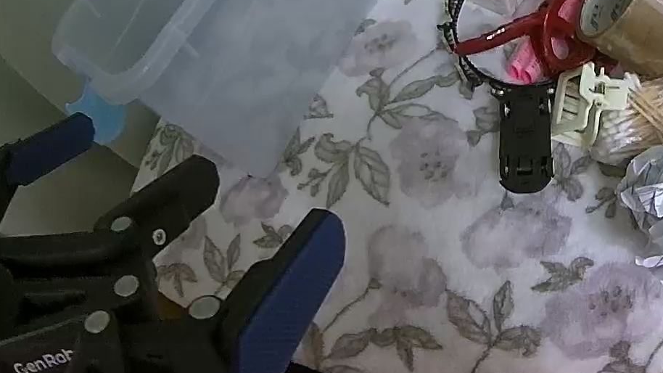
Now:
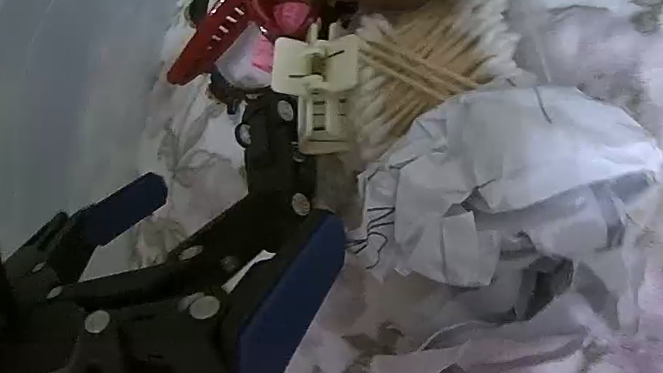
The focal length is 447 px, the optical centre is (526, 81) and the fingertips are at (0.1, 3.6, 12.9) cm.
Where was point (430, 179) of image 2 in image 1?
out of view
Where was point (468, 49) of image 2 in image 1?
out of view
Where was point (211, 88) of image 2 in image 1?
[462, 66]
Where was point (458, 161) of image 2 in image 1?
out of view
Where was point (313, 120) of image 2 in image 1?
[587, 120]
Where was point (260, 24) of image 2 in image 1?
[539, 45]
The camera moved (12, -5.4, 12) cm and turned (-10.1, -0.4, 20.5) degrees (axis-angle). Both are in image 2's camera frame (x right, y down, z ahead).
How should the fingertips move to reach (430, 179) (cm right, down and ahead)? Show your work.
Match in image 1: out of view, so can't triangulate
Depth ≈ 11.0 cm
Right of the camera = (x - centre x) × depth / focal length = (430 - 526) × 11.0 / 447 = -2.4 cm
Down from the camera = (y - centre y) × depth / focal length = (179 - 81) × 11.0 / 447 = 2.4 cm
From the fingertips = (right, down, depth) - fingertips = (-2.4, 2.4, 11.0) - (0.1, 3.6, 12.9) = (-2.5, -1.2, -1.9) cm
Would closing now pinch that exact spot? maybe
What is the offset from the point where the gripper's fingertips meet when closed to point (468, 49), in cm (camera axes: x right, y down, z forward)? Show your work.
Match in image 1: out of view, so can't triangulate
Depth ≈ 16.5 cm
Right of the camera = (x - centre x) × depth / focal length = (468 - 526) × 16.5 / 447 = -2.1 cm
Down from the camera = (y - centre y) × depth / focal length = (49 - 81) × 16.5 / 447 = -1.2 cm
From the fingertips = (right, down, depth) - fingertips = (-2.1, -1.2, 16.5) - (0.1, 3.6, 12.9) = (-2.2, -4.8, 3.6) cm
Would closing now pinch that exact spot? no
